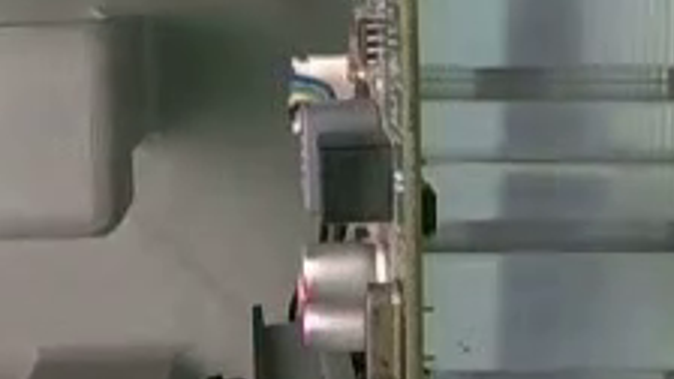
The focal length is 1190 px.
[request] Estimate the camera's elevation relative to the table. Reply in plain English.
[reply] The camera is at 30.5 cm.
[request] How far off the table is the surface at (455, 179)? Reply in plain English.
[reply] Its height is 0.0 cm.
